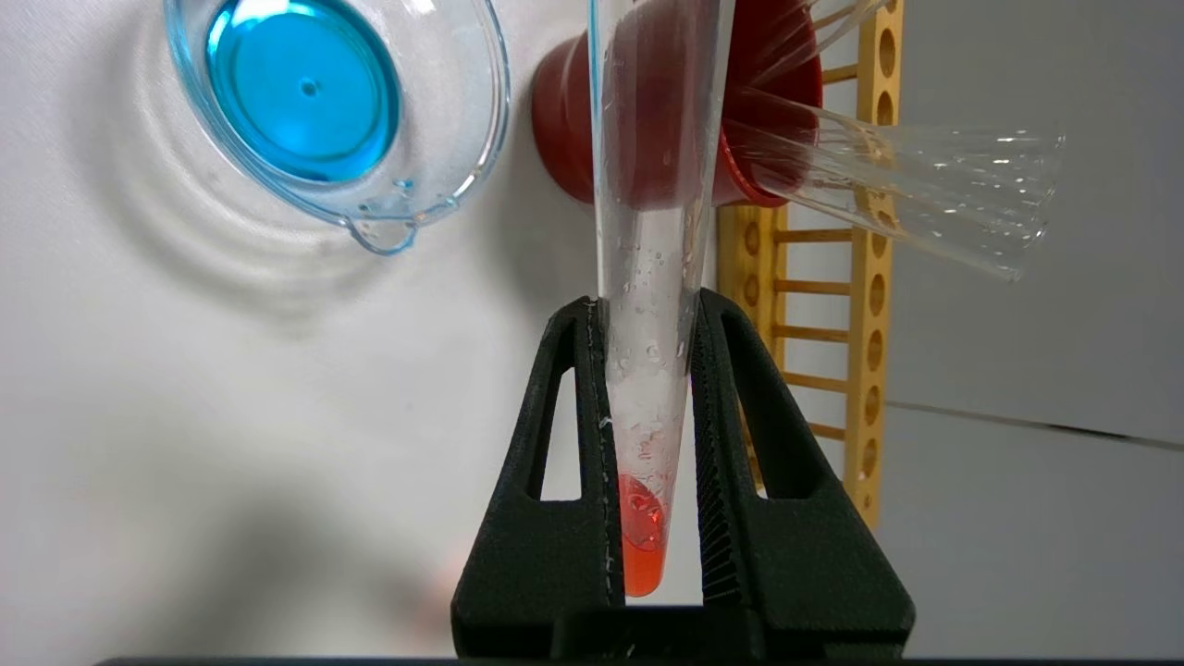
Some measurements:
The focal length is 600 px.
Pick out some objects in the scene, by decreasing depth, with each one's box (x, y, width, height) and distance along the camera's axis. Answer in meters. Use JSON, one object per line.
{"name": "red cup", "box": [532, 0, 290, 207], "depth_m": 0.226}
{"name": "clear bowl", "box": [164, 0, 346, 254], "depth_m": 0.194}

